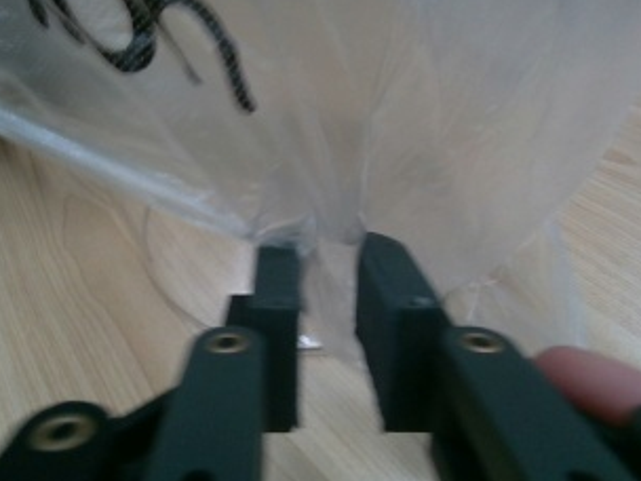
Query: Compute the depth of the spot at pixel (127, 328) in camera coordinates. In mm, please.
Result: Roughly 161 millimeters
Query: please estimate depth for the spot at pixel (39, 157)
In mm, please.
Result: Roughly 227 millimeters
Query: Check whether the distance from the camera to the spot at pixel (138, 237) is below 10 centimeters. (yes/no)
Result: No
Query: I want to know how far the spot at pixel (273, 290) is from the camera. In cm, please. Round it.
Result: Roughly 8 centimeters
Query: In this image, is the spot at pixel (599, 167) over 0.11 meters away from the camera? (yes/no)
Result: Yes
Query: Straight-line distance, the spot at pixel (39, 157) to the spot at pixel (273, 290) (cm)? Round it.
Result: Roughly 21 centimeters
